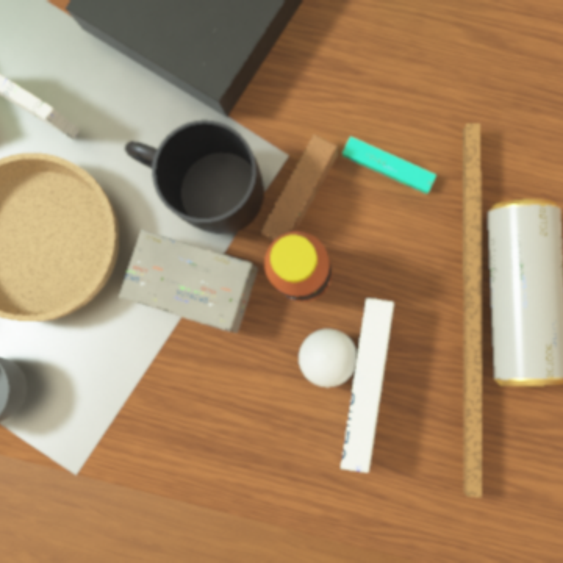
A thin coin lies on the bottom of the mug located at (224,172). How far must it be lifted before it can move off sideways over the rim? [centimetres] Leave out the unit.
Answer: 7.6
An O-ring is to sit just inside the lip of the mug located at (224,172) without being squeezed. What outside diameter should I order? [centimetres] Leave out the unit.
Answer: 6.8
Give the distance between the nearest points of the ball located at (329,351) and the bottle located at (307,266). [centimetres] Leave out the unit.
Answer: 2.5
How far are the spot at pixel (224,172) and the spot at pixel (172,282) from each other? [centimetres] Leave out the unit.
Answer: 9.9
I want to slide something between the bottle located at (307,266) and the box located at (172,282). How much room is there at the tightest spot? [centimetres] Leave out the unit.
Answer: 1.3
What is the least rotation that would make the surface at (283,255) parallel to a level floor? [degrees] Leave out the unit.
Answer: 0
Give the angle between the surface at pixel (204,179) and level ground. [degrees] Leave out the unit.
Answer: 0
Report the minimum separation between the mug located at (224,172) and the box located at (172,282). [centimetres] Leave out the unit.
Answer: 1.3
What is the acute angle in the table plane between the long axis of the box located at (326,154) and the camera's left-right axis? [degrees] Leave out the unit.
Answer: 61
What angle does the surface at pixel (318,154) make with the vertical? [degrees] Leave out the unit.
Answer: 90
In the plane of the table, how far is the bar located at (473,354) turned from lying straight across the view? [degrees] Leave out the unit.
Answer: 89
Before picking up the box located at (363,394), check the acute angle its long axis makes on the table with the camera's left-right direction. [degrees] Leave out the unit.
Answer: 81
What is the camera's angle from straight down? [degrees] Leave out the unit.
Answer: 8
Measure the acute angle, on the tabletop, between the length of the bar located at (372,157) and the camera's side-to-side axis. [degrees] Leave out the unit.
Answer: 25
